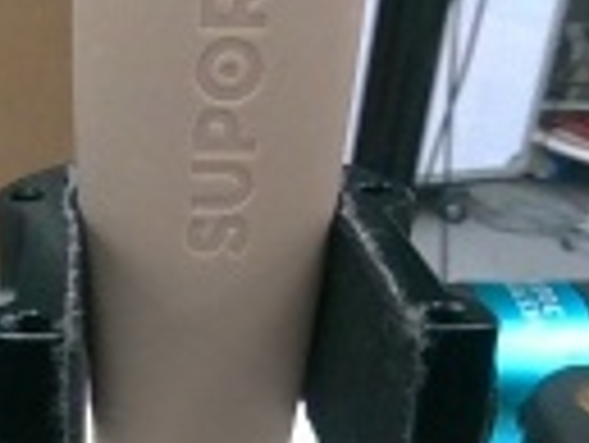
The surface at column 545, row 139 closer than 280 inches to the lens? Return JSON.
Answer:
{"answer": true}
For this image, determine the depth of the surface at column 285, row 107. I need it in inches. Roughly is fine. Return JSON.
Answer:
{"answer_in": 3}
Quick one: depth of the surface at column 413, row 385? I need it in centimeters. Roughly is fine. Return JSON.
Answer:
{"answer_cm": 8}
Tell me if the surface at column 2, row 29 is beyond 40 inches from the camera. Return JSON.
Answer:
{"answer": true}
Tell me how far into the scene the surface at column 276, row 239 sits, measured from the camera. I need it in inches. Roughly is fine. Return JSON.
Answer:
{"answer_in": 4}
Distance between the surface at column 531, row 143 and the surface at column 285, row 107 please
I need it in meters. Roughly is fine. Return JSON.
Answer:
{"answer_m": 2.98}
